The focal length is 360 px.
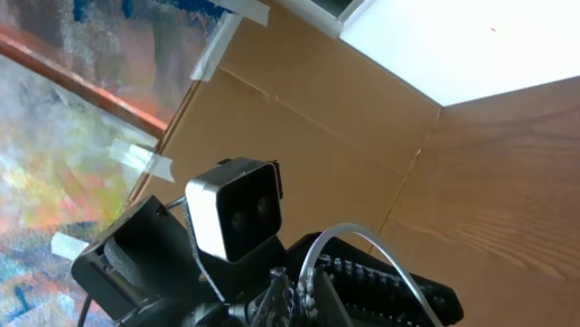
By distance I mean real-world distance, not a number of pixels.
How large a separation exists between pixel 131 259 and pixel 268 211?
0.316 feet

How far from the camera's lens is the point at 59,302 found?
0.828 meters

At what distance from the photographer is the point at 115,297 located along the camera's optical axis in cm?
23.4

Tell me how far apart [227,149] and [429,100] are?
0.559 m

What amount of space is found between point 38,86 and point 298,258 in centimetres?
86.7

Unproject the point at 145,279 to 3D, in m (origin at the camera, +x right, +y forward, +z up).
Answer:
(-0.090, 0.225, -0.072)

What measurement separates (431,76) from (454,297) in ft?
2.707

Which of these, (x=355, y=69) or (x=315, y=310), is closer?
(x=315, y=310)

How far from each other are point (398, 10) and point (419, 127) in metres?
0.364

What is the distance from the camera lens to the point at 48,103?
2.701ft

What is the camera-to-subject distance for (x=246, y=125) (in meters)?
0.900

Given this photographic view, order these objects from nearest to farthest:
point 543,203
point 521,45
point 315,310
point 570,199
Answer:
point 315,310
point 570,199
point 543,203
point 521,45

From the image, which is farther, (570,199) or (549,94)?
(549,94)

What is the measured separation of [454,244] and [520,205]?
144mm

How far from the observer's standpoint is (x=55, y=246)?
0.826 m

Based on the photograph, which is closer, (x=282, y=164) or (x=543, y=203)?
(x=543, y=203)

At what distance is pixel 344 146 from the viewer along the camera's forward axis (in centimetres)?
94.6

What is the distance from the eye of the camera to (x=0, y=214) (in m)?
0.803

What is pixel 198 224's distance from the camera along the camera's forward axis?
178 millimetres

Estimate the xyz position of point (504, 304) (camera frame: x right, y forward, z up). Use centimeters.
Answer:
(32.1, 53.1, -21.0)

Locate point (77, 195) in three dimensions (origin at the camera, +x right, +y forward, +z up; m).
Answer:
(-0.489, 0.836, -0.074)

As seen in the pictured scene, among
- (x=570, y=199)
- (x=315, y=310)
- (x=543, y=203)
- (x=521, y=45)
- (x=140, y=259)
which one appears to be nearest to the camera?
(x=315, y=310)

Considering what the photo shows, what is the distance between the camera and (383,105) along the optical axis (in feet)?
3.162
